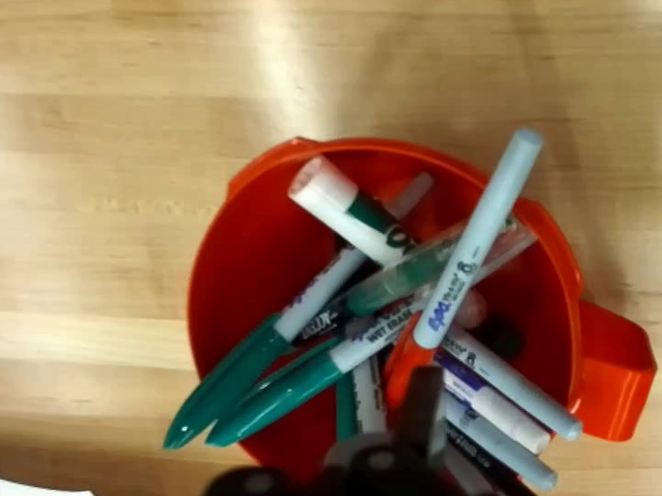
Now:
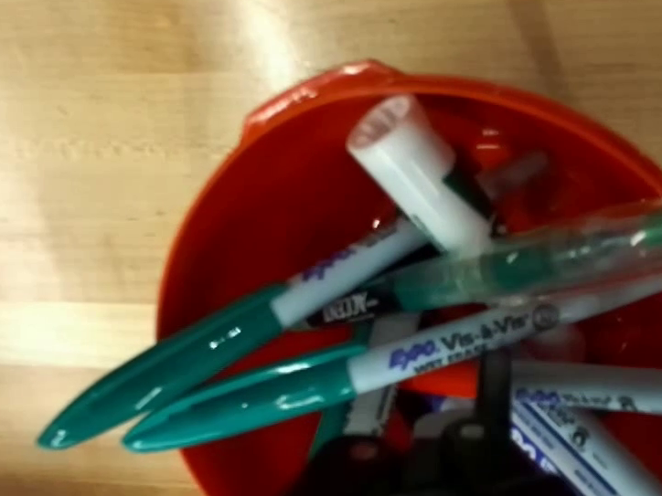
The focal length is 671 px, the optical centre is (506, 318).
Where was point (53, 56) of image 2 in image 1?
[168, 143]
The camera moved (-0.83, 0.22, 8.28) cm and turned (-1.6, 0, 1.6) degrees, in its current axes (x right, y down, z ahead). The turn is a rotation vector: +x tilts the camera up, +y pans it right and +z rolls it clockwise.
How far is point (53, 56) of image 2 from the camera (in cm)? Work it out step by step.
Match in image 1: (168, 143)
Lens distortion: small
With the camera's turn undone = (168, 143) rotated by (1.6, 0, -1.6) degrees = (160, 132)
Parallax in x = 160 - 53 = 107 px
Pixels from centre = 160 - 506 = -346 px
Depth = (focal length * move right - pixels from centre * move ahead) / parallax = (671 * (-0.83) - (-346) * 8.28) / 107 = (-556.93 - (-2864.88)) / 107 = 2307.95 / 107 = 21.6 cm
